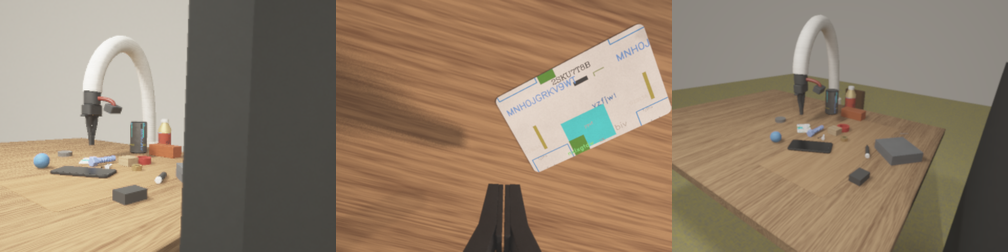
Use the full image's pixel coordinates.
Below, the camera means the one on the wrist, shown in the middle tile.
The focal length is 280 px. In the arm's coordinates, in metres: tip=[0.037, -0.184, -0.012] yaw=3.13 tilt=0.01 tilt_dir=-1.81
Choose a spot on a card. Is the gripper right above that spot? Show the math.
Card: pixel (587, 100)
Going straight down, the gripper lands at: (504, 153)
Gap right in the picture ≈ 0.046 m
Gap up in the picture ≈ 0.035 m
Picture right, in the arm's axes = (cos(yaw), sin(yaw)) = (cos(3.13), sin(3.13)) = (-1.000, 0.012)
Picture up, in the arm's axes = (-sin(yaw), cos(yaw)) = (-0.012, -1.000)
Move = gap right · picture right + gap up · picture up = 0.046 · (-1.000, 0.012) + 0.035 · (-0.012, -1.000) = (-0.046, -0.034) m
New position = tip + move = (0.037, -0.184) + (-0.046, -0.034) = (-0.009, -0.218) m
Distance to move = √((-0.046)² + (-0.034)²) = 0.057 m
Lined up (within 0.02 m)? 0.057 ≥ 0.02, so no
